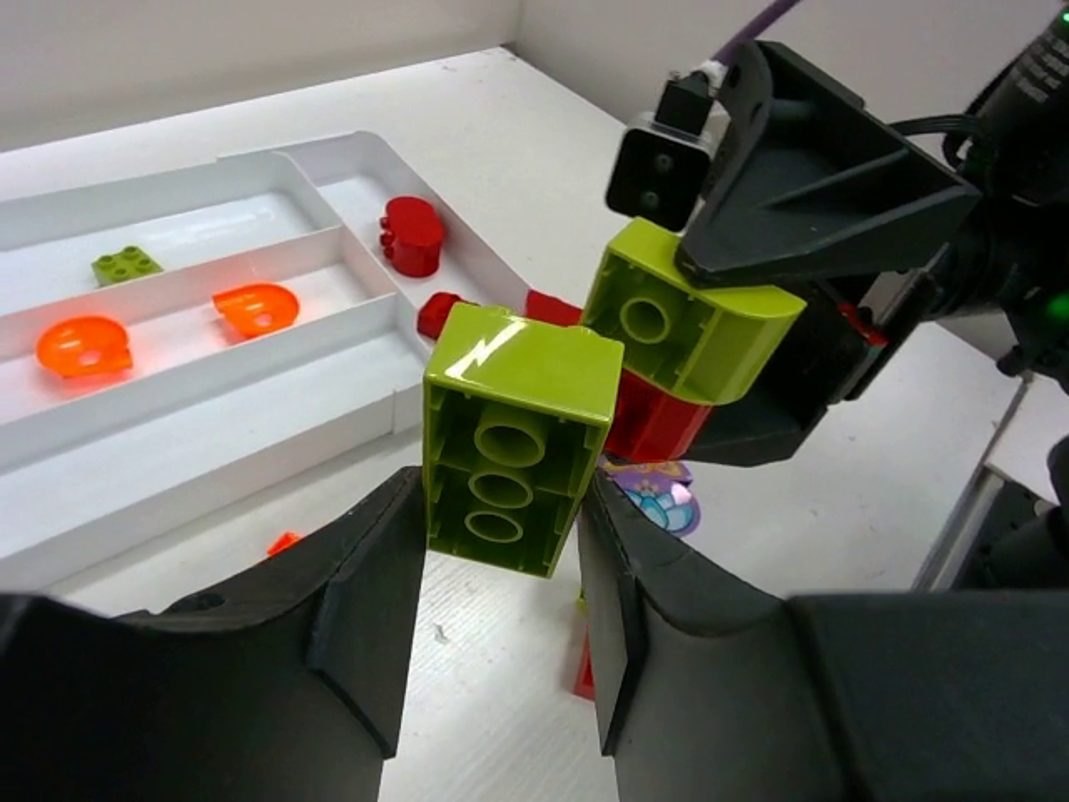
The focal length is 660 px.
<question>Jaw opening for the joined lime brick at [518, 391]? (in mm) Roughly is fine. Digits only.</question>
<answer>32</answer>
